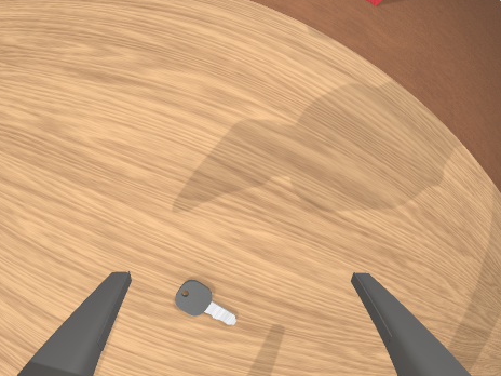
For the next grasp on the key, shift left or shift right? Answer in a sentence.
It's left for the key.
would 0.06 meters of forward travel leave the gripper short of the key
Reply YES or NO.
NO
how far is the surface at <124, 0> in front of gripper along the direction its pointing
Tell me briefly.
Looks like 0.103 meters.
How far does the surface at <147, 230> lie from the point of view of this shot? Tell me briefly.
0.138 meters.
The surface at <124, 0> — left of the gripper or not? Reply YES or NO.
YES
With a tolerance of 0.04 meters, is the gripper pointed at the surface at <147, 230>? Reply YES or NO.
NO
